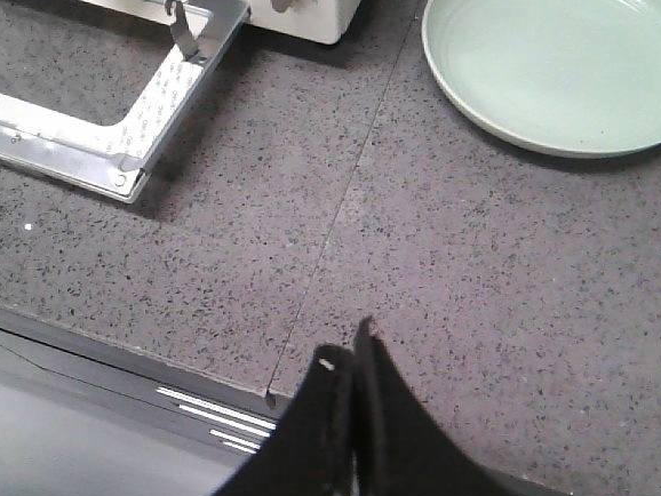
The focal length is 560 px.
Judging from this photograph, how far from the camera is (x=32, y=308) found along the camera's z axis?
12.73 inches

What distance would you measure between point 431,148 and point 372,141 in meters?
0.04

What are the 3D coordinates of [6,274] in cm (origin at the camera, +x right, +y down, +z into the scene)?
(-18.8, 1.5, 33.4)

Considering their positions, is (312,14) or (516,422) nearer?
(516,422)

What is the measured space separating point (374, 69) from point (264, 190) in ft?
0.42

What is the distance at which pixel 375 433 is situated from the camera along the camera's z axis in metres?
0.08

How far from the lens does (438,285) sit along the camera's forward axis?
1.070 ft

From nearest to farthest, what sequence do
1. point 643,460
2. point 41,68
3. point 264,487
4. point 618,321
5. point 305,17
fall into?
point 264,487
point 643,460
point 618,321
point 305,17
point 41,68

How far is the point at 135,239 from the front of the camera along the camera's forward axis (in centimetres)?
34.3

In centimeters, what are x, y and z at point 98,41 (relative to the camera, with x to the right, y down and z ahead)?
(-17.1, -15.3, 41.9)

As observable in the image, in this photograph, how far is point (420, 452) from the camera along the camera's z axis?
0.245ft

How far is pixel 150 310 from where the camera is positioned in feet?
1.06

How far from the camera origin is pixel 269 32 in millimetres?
422

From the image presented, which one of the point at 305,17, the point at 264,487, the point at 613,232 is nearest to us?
the point at 264,487

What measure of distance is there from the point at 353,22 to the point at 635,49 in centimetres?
20.4

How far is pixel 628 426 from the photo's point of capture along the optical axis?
0.29m

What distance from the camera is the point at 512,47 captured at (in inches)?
15.92

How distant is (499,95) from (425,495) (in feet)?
1.18

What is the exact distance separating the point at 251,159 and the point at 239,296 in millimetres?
97

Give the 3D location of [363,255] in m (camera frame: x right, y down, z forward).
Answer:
(0.020, 0.004, 0.336)

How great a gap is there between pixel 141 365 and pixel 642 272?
0.29m

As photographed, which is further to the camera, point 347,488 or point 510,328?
point 510,328

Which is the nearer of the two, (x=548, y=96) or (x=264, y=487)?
(x=264, y=487)
